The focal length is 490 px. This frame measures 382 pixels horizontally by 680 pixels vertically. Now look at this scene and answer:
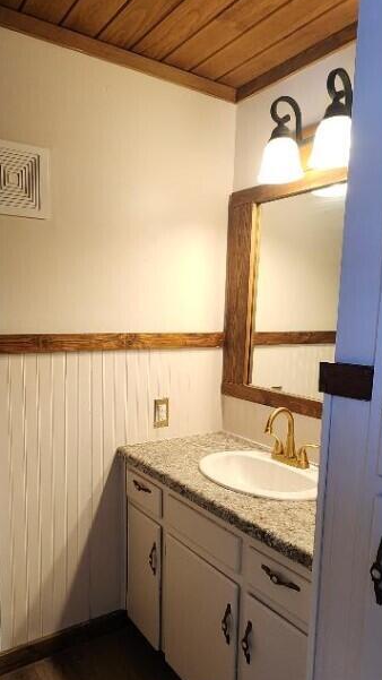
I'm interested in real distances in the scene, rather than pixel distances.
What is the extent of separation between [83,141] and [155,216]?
1.23ft

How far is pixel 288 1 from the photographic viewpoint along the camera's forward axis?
1.56 meters

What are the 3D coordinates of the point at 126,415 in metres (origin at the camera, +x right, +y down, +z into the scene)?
(-0.27, 0.31, 1.94)

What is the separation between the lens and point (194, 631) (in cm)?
152

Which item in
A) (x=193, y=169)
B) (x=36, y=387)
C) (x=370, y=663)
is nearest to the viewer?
(x=370, y=663)

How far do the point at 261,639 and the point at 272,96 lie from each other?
185 centimetres

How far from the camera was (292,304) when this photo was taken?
1.90 metres

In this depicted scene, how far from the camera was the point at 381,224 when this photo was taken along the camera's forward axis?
893mm

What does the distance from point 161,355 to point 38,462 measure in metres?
0.64

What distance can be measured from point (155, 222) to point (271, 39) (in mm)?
717

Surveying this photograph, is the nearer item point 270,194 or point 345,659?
point 345,659

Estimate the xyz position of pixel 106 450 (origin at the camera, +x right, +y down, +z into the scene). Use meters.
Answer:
(-0.34, 0.45, 1.91)

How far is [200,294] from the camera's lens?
2.11 meters

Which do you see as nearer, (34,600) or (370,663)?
(370,663)

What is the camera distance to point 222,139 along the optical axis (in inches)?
83.6

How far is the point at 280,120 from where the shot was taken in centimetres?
178

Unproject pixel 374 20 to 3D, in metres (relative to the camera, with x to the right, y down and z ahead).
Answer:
(0.31, -0.54, 0.91)

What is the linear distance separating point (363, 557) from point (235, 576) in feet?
1.84

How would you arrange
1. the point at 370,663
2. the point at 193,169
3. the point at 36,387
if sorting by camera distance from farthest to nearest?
the point at 193,169 → the point at 36,387 → the point at 370,663

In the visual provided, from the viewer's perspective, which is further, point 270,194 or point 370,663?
point 270,194

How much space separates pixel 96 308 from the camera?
1.85 meters

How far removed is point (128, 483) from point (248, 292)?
0.92 m

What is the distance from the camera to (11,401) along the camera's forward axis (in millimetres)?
1678
